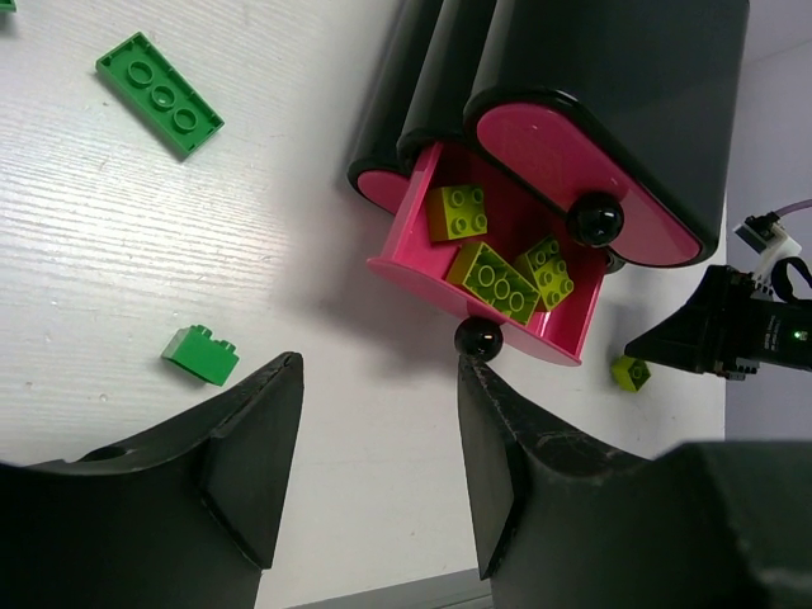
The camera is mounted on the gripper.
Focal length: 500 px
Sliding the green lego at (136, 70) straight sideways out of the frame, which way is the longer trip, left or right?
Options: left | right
right
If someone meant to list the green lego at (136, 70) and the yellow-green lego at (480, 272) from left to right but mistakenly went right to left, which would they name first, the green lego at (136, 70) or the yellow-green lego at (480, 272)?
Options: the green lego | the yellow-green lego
the yellow-green lego
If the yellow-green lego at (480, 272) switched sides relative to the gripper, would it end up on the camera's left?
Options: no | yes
yes
